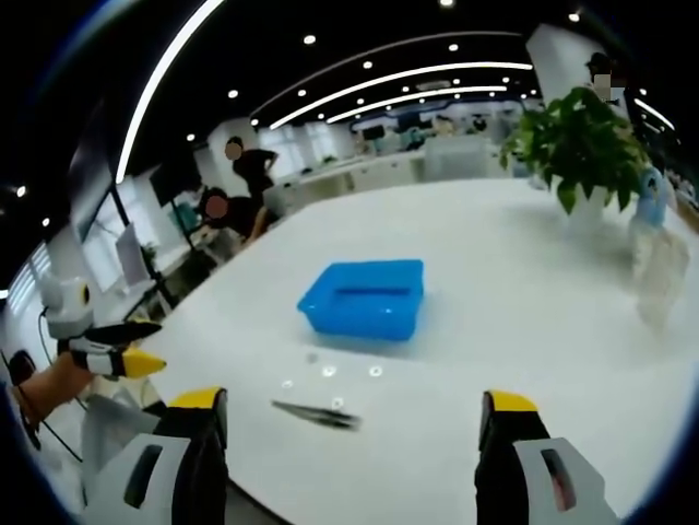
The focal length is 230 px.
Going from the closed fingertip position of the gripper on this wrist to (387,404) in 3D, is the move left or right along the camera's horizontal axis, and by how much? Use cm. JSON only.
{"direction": "right", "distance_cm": 3.3}

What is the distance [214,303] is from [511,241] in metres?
0.750

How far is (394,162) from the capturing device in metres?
2.279

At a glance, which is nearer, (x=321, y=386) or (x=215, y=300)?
(x=321, y=386)

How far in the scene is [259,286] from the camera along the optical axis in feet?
1.827

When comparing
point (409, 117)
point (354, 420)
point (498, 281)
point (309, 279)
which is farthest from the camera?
point (409, 117)

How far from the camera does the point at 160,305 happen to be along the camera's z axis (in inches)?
66.57

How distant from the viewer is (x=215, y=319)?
483 mm

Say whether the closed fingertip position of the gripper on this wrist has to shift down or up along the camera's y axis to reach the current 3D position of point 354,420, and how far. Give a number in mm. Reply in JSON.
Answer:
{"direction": "down", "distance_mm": 91}

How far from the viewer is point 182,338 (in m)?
0.454

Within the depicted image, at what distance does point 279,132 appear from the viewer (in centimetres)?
420.8

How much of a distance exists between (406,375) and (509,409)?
0.606 feet

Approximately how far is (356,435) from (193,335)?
46.5cm

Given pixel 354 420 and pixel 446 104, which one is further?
pixel 446 104

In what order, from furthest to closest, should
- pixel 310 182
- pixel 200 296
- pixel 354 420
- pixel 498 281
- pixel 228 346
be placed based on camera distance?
pixel 310 182 → pixel 200 296 → pixel 228 346 → pixel 498 281 → pixel 354 420

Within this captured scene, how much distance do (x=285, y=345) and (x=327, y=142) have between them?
5.768 m

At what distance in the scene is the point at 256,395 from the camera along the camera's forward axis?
0.271m

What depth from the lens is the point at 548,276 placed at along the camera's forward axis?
0.930ft

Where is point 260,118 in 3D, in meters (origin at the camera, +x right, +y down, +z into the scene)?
(-1.959, -3.367, 3.777)

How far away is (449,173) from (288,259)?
114.7cm

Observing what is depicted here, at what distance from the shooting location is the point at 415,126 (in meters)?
3.941

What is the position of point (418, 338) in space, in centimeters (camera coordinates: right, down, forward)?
(8.6, 7.9, 28.5)

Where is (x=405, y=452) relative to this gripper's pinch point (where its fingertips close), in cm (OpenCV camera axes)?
(4.6, 10.3, 4.3)

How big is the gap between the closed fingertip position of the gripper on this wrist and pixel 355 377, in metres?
0.150

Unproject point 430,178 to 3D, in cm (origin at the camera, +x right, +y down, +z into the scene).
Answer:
(50.0, -63.2, 132.9)

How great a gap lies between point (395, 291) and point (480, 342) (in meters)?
0.166
